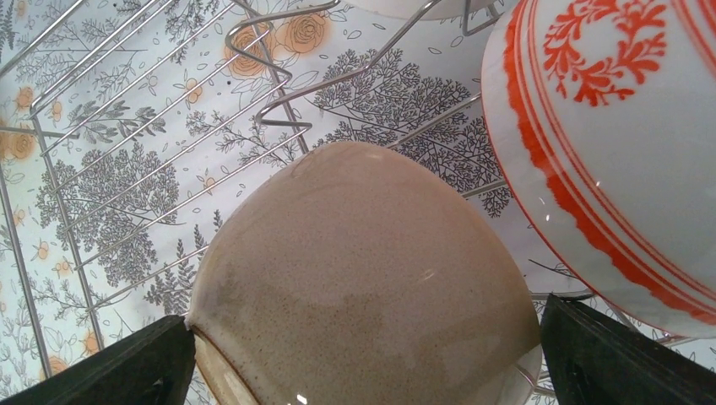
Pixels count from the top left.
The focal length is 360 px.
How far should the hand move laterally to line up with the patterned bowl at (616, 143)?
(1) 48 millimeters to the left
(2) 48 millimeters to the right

2

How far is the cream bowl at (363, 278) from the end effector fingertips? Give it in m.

0.019 meters

